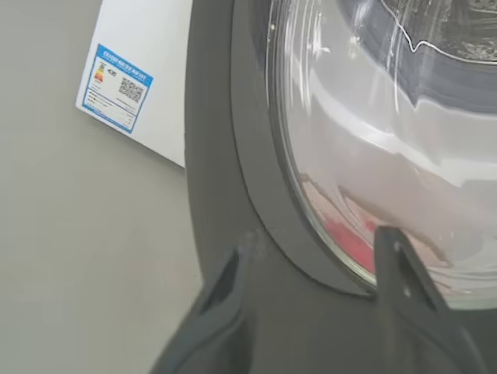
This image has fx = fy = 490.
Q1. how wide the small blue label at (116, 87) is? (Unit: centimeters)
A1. about 8.2 cm

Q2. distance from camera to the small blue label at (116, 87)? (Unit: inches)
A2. about 24.9 in

